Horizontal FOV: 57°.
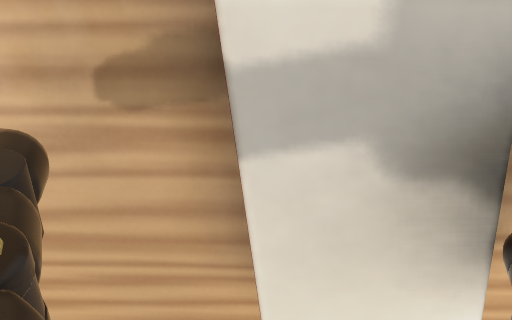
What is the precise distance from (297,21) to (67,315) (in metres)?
0.21

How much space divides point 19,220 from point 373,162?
0.349 feet

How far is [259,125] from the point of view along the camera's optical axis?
0.15 meters

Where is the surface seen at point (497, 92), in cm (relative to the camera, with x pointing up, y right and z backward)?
(2.0, 7.3, -14.3)

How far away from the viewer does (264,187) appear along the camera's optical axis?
0.16 metres

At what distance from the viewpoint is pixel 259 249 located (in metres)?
0.18

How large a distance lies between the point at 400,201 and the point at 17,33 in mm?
160

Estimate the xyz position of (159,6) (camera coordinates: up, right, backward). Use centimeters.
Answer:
(5.8, -3.7, -18.0)

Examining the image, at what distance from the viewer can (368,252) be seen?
0.18 meters

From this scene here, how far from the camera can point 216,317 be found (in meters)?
0.26

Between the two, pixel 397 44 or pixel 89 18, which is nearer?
pixel 397 44

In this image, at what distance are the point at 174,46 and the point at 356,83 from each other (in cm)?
7.9

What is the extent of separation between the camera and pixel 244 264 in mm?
240

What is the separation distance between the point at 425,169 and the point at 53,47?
149 millimetres

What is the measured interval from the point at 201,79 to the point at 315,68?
6.5cm

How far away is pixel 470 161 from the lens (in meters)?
0.15

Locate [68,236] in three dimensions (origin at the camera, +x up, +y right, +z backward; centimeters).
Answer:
(-3.8, -9.4, -23.6)

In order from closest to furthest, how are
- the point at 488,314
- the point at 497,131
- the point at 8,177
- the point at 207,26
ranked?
the point at 8,177, the point at 497,131, the point at 207,26, the point at 488,314

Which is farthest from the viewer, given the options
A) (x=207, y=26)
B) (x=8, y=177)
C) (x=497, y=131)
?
(x=207, y=26)

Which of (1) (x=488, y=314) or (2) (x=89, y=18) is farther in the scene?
(1) (x=488, y=314)

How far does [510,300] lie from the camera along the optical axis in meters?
0.24

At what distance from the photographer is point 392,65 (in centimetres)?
14.1

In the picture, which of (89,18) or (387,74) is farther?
(89,18)
